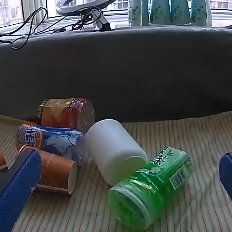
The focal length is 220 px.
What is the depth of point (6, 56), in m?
0.470
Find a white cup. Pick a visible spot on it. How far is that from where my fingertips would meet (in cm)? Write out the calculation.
Where the fingertips would meet: at (130, 151), depth ≈ 12.9 cm
White cup: at (116, 150), depth ≈ 28.3 cm
Forward = object depth − fingertip depth = 28.3 − 12.9 = 15.4 cm
Right of the fingertips ≈ -1.6 cm
Down from the fingertips ≈ 4.3 cm
Distance = √(forward² + right² + down²) = √(15.4² + (-1.6)² + 4.3²) = 16.1 cm
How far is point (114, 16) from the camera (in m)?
1.052
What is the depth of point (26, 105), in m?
0.503
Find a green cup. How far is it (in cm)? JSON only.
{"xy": [149, 186], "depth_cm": 22.7}
